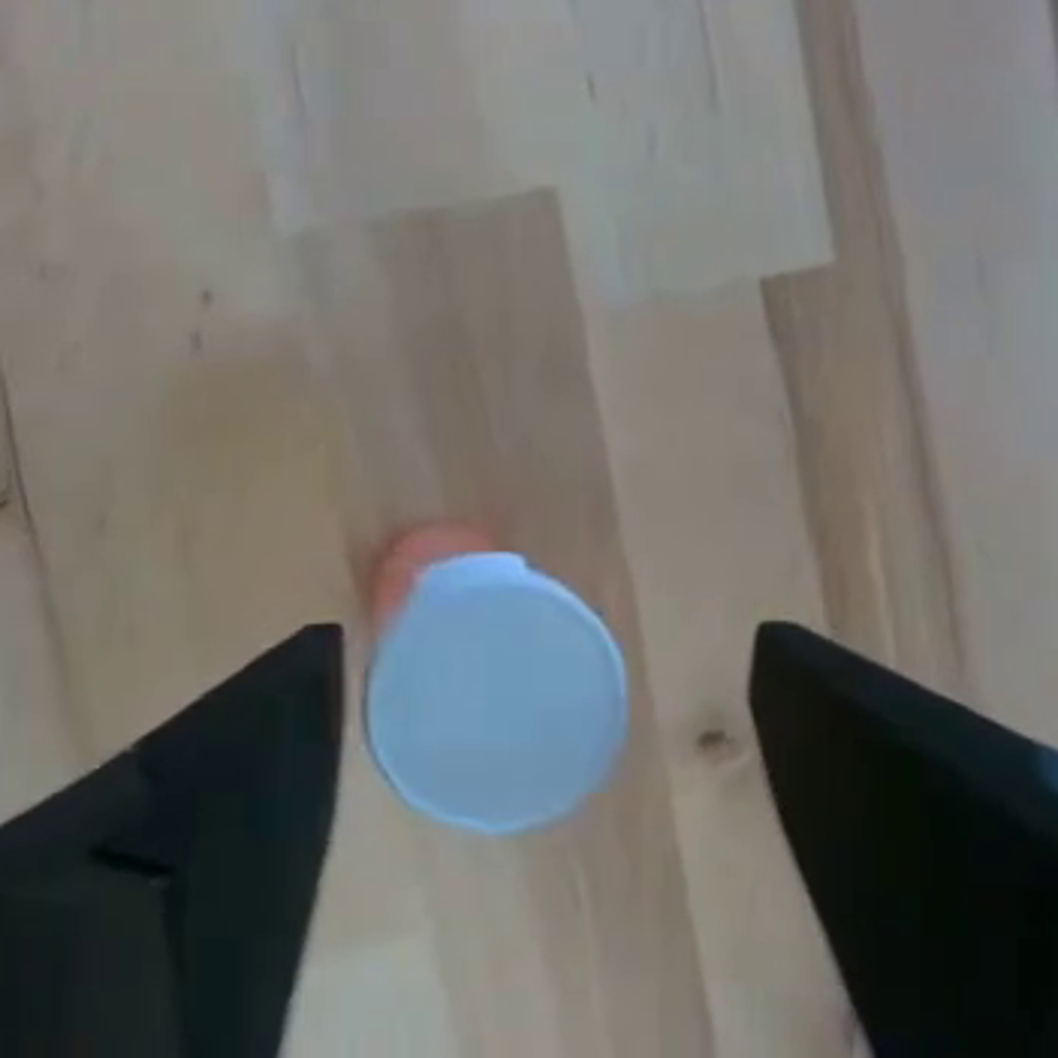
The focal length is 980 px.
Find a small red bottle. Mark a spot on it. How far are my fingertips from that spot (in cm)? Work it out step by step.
Where the fingertips would meet: pixel (574, 678), depth ≈ 10.9 cm
Small red bottle: pixel (492, 691), depth ≈ 9.9 cm
Forward = object depth − fingertip depth = 9.9 − 10.9 = -1.0 cm
Right of the fingertips ≈ -0.9 cm
Down from the fingertips ≈ 0.0 cm
Total distance = √(forward² + right² + down²) = √((-1.0)² + (-0.9)² + 0.0²) = 1.3 cm
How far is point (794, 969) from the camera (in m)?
0.175
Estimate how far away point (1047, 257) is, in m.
0.166
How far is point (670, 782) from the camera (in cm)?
16.8
